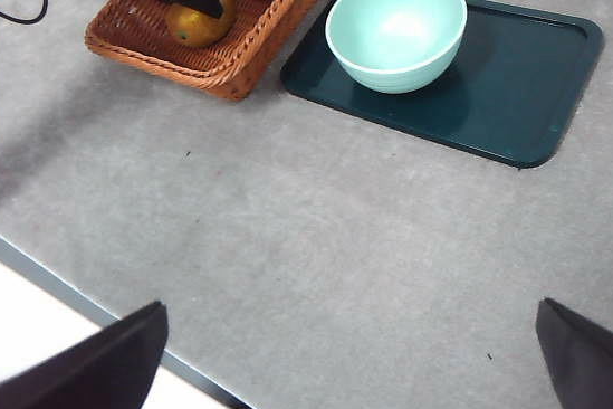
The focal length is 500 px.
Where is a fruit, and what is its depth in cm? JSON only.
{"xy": [198, 27], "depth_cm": 49.2}
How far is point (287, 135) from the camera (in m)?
0.466
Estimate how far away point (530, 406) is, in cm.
32.1
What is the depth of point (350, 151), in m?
0.444
